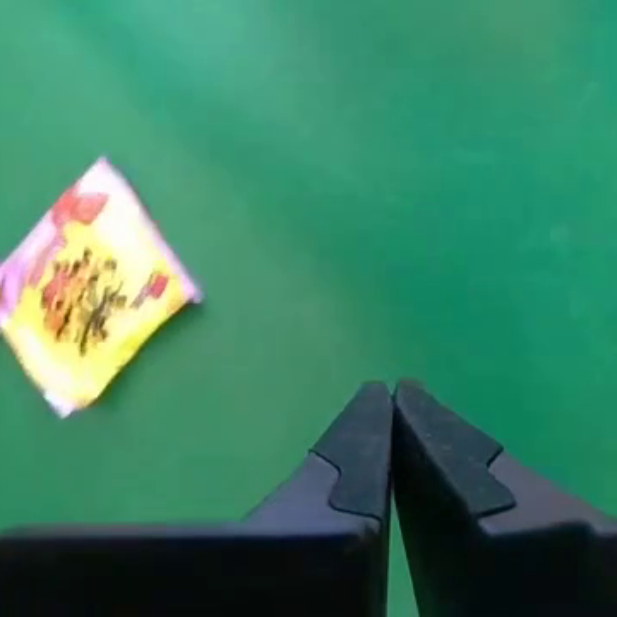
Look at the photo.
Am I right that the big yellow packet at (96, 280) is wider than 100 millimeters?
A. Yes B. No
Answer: B
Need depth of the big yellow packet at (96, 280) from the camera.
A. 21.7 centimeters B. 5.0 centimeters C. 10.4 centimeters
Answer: A
